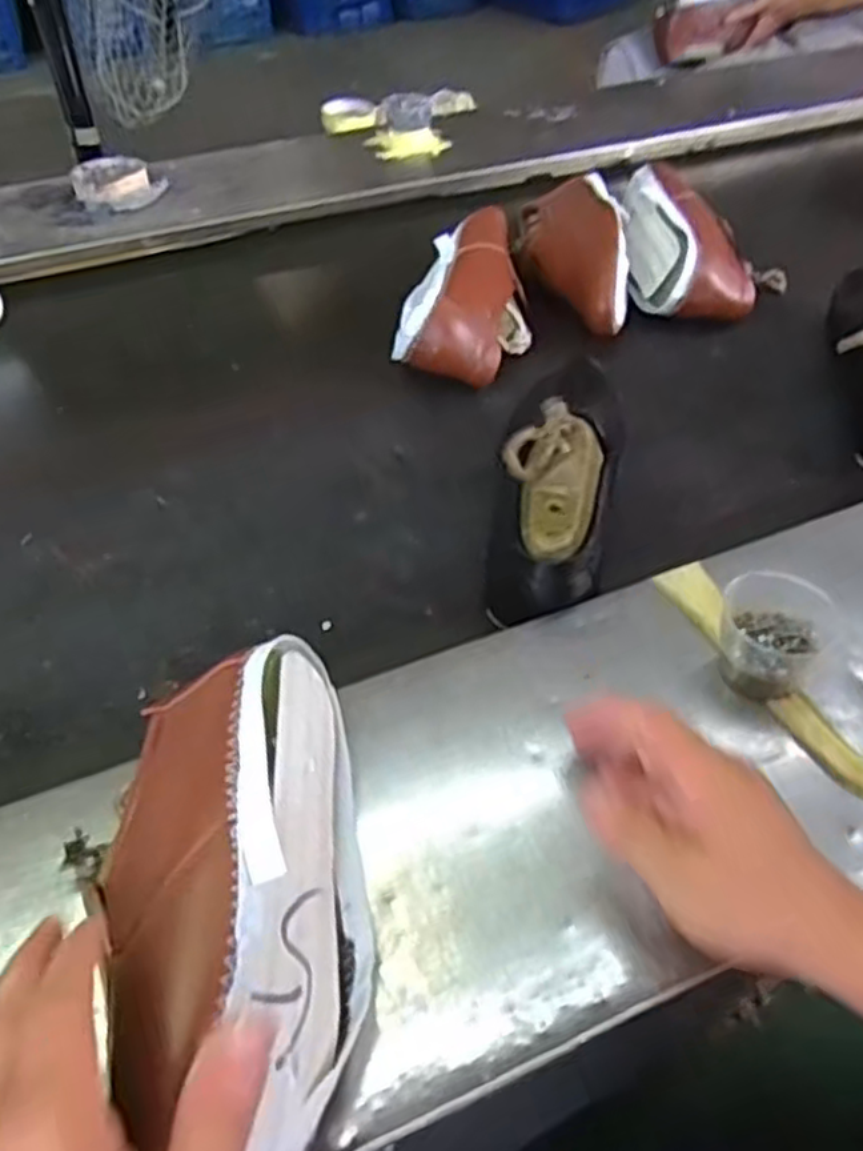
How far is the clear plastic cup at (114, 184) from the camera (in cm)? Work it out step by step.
Opposite edges: (72, 187), (168, 181)
True span across the view ≈ 11.2 cm
Span in pixels = √((168 − 72)² + (187 − 181)²) = 96 px
Focal length ≈ 880 px
Depth = focal length × true span / span in pixels = 880 × 11.2 / 96 = 102.7 cm
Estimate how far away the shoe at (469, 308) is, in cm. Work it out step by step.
Opposite edges: (478, 209), (478, 388)
True span across the view ≈ 17.2 cm
Span in pixels = 388 − 209 = 179 px
Depth = focal length × true span / span in pixels = 880 × 17.2 / 179 = 84.6 cm
